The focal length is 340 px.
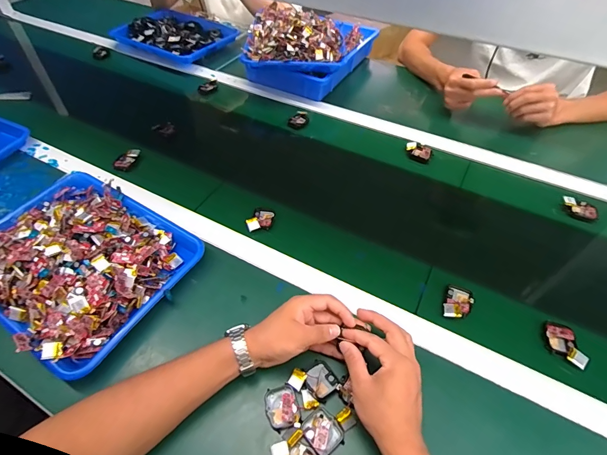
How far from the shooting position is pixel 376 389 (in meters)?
0.362

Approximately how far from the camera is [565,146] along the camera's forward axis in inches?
33.88

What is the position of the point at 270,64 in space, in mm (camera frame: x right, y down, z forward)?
(-76, -366, 772)

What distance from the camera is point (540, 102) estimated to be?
706 mm

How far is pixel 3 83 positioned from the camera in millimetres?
902

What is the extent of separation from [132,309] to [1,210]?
350 millimetres

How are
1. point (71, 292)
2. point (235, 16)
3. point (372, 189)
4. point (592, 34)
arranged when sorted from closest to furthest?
point (592, 34) → point (71, 292) → point (235, 16) → point (372, 189)

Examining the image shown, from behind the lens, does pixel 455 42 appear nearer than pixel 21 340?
No

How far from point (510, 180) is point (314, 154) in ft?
2.423

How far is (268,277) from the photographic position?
1.715 feet

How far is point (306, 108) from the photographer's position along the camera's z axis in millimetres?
833

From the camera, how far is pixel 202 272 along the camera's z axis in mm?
530

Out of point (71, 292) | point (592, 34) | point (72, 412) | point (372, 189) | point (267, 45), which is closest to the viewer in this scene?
point (592, 34)

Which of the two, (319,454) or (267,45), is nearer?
(319,454)

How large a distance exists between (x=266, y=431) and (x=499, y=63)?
101.0cm

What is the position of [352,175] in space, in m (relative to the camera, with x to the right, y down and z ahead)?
(0.189, -0.203, 1.347)

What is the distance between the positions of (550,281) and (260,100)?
835 mm

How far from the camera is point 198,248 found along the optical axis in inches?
20.65

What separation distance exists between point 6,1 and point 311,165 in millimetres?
1170

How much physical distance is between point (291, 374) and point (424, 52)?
81.9cm

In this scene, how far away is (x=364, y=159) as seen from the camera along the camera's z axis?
4.304ft

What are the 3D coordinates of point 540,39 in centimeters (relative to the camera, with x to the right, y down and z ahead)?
(15.2, -12.0, 22.5)

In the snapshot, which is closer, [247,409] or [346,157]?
[247,409]
